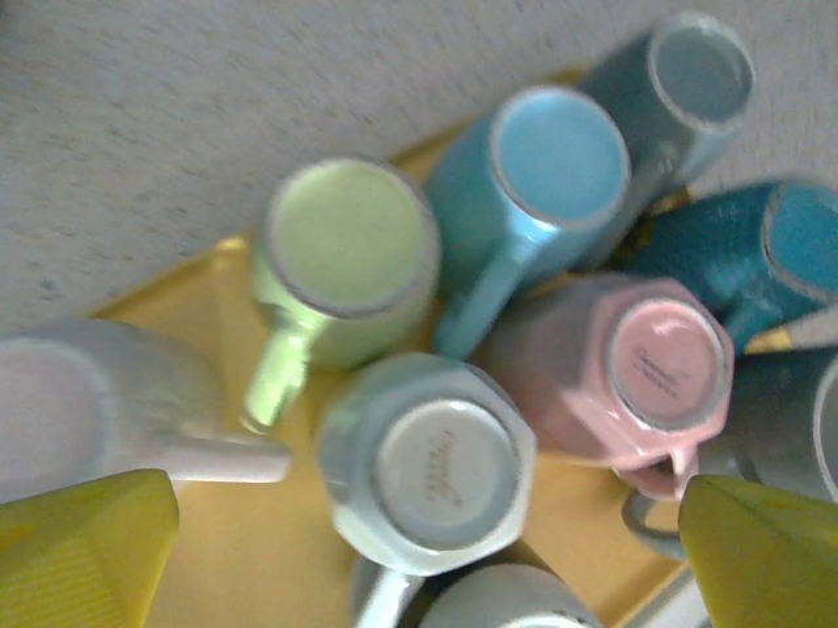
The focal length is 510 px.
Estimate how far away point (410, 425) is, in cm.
15.4
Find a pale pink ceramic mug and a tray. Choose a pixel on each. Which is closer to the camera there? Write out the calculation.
Pale pink ceramic mug: pixel (612, 363), depth ≈ 16.9 cm
Tray: pixel (259, 559), depth ≈ 23.9 cm
Compare the depths: 16.9 < 23.9
Closer: pale pink ceramic mug
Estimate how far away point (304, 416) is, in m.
0.253
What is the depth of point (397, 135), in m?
0.291
